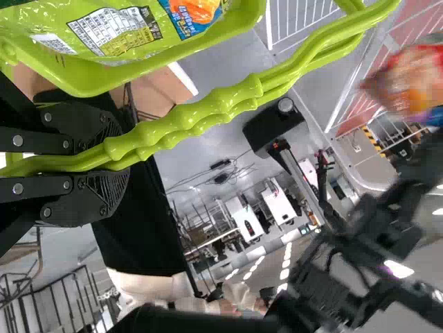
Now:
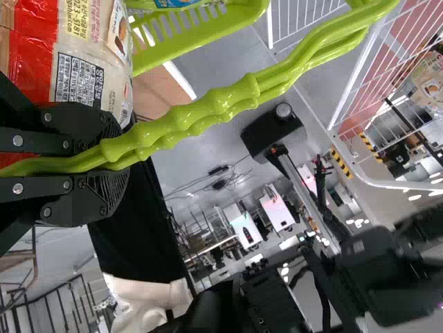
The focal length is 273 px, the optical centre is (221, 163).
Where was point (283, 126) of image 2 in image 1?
[285, 121]
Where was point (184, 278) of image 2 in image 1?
[185, 271]
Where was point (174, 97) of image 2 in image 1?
[175, 92]
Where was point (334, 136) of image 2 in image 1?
[331, 138]
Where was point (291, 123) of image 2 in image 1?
[292, 118]
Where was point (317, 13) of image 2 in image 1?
[317, 14]
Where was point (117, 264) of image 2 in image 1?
[120, 259]
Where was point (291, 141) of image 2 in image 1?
[293, 135]
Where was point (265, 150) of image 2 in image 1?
[267, 145]
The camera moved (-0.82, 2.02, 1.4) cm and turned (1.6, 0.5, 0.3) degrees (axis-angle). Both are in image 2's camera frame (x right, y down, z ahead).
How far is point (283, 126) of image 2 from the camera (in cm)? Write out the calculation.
Match in image 1: (285, 121)
Lens distortion: small
With the camera's turn undone = (285, 121) rotated by (-1.6, -0.5, -0.3) degrees = (282, 129)
Shift in y = 129 - 126 = 3 px, too small to triangulate
Depth by eye: about 250.3 cm
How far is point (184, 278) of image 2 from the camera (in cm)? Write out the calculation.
Match in image 1: (185, 271)
Lens distortion: small
With the camera's turn undone = (185, 271) rotated by (-1.6, -0.5, -0.3) degrees = (183, 280)
Shift in y = 280 - 278 = 2 px, too small to triangulate
Depth by eye: about 120.5 cm
